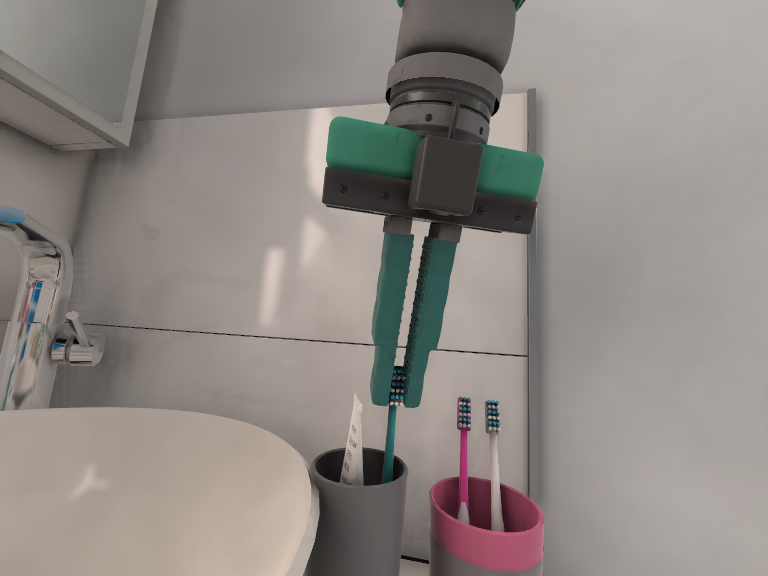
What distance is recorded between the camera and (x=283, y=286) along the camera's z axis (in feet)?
1.31

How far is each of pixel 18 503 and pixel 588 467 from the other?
1.715 ft

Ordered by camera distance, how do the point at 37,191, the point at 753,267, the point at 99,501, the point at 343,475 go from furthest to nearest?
the point at 37,191
the point at 753,267
the point at 99,501
the point at 343,475

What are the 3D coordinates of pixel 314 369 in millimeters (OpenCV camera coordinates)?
(-83, 97, 376)

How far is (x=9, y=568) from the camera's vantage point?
241mm

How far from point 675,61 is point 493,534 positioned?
525 millimetres

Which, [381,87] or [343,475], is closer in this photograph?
[343,475]

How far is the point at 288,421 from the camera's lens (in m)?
0.37

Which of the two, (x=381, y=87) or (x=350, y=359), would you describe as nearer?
(x=350, y=359)

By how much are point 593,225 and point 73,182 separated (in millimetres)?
710

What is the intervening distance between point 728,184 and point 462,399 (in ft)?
1.21

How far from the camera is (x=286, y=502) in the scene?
207 mm

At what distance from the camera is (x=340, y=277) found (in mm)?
388

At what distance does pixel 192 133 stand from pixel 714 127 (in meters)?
0.66

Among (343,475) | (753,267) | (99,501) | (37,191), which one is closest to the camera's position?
(343,475)

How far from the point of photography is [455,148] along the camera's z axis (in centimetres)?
15.9

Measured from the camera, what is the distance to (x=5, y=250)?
1.306ft

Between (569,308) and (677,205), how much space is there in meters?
0.16

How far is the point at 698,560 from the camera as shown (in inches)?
11.51

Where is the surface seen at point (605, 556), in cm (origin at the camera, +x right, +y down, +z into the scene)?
(21.5, 26.0, 30.5)

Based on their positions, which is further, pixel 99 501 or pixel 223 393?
pixel 223 393

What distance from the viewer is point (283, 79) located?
1.518 feet

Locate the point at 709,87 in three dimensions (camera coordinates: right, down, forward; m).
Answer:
(0.367, -0.226, 0.355)
